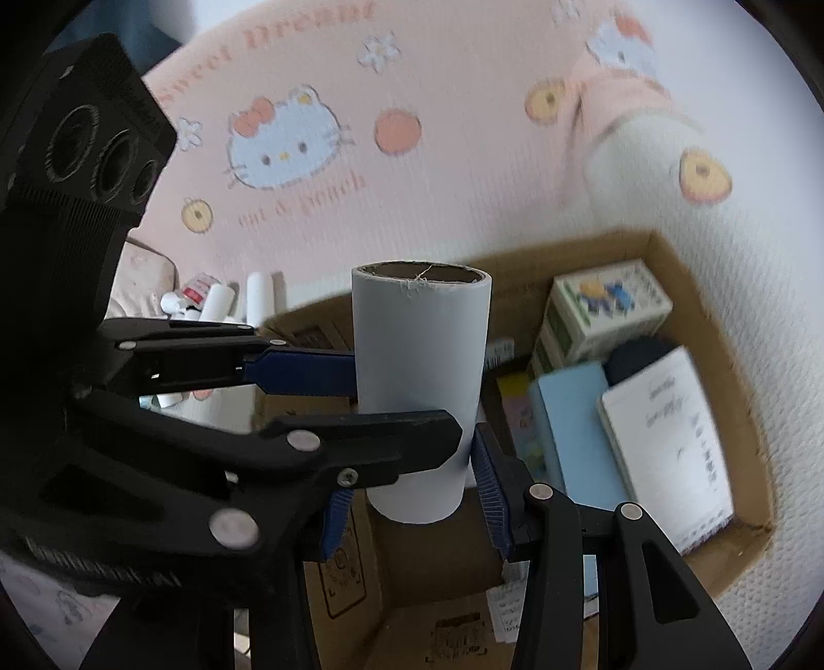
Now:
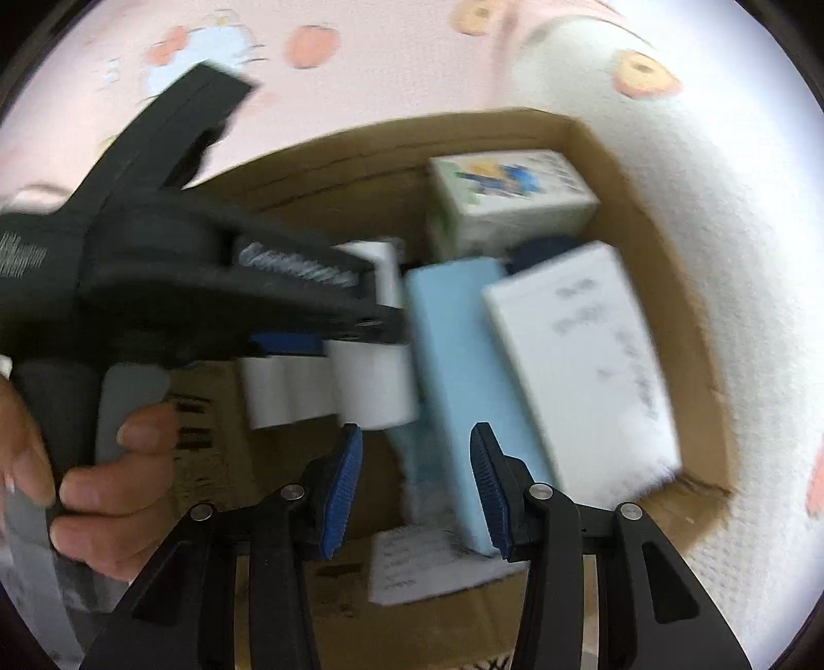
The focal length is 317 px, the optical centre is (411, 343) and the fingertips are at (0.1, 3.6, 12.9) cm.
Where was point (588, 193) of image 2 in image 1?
[665, 299]
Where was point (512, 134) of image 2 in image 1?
[610, 251]
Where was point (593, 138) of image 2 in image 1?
[668, 249]
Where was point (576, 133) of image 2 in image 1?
[655, 244]
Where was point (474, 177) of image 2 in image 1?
[586, 297]
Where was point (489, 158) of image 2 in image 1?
[596, 279]
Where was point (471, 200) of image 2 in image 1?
[584, 320]
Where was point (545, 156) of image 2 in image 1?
[634, 270]
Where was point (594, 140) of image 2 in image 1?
[669, 251]
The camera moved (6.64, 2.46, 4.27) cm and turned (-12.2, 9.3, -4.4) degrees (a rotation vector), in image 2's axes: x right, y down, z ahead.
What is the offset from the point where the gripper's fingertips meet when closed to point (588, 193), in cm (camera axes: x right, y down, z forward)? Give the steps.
Match in image 1: (665, 299)
Lens distortion: too large to triangulate
Depth: about 14.7 cm
Right of the camera: about 10.2 cm
Down from the camera: about -8.6 cm
From the fingertips = (right, down, depth) - fingertips = (10.2, -8.6, 14.7) - (0.1, 3.6, 12.9) = (10.1, -12.2, 1.8) cm
Between the fingers? no
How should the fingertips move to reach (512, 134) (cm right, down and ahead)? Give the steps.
Match in image 1: (610, 251)
Lens distortion: too large to triangulate
Depth: about 14.7 cm
Right of the camera: about 5.8 cm
Down from the camera: about -12.1 cm
From the fingertips = (right, down, depth) - fingertips = (5.8, -12.1, 14.7) - (0.1, 3.6, 12.9) = (5.7, -15.7, 1.8) cm
Between the fingers? no
